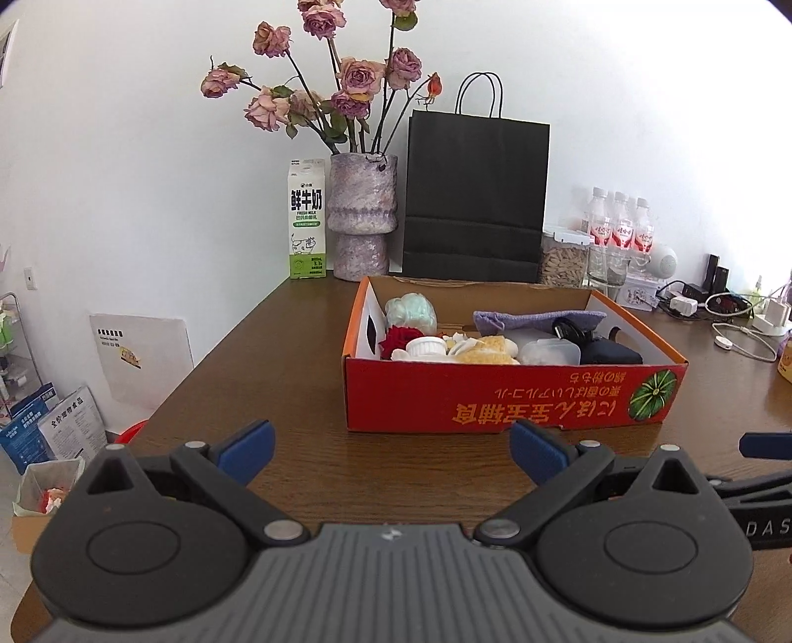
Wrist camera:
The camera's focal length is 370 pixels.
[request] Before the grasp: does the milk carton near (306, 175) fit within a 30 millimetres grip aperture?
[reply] no
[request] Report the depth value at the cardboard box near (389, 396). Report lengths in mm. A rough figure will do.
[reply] about 281 millimetres
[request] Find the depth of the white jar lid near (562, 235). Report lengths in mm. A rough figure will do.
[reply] about 622 millimetres
